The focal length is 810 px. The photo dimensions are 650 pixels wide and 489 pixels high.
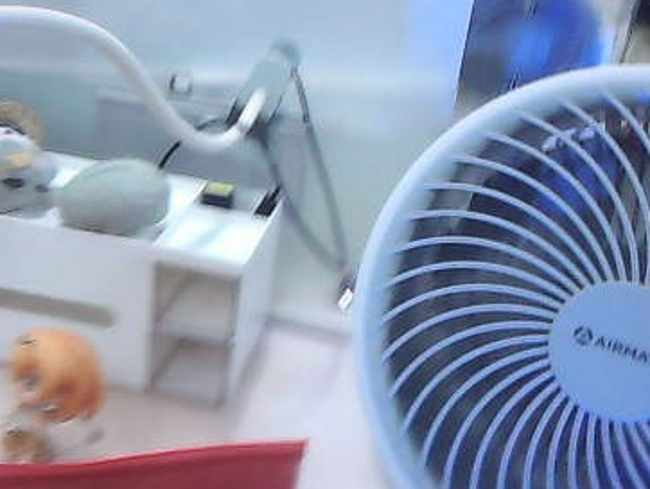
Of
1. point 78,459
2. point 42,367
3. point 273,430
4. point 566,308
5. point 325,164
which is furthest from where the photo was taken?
point 325,164

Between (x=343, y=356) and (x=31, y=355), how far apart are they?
270 mm

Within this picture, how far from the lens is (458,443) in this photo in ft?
0.963

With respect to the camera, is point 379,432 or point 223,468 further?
point 223,468

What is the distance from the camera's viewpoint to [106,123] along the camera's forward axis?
727 millimetres

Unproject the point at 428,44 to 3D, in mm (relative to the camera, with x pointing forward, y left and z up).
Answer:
(824, -106, 206)

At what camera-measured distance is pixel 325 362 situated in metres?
0.662

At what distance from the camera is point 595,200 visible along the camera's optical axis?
0.886 ft

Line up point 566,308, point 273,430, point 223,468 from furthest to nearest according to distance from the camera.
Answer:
1. point 273,430
2. point 223,468
3. point 566,308

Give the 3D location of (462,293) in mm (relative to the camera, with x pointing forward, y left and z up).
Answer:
(291, -49, -18)

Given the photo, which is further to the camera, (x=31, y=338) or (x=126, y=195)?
(x=126, y=195)

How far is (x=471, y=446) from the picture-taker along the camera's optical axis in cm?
29.4

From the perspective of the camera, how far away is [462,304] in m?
0.291

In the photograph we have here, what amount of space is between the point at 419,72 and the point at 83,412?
1.642 feet

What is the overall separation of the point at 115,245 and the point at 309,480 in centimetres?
20.0

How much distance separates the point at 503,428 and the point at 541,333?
0.121 feet

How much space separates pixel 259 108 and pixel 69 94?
211 mm

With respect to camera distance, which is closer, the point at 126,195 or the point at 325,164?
the point at 126,195

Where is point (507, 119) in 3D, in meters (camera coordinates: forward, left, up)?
(0.275, -0.062, 0.043)

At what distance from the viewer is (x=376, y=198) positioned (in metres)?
0.708

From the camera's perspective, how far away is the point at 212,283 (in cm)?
55.8

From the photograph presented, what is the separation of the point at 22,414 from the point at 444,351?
303 mm

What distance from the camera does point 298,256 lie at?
724mm
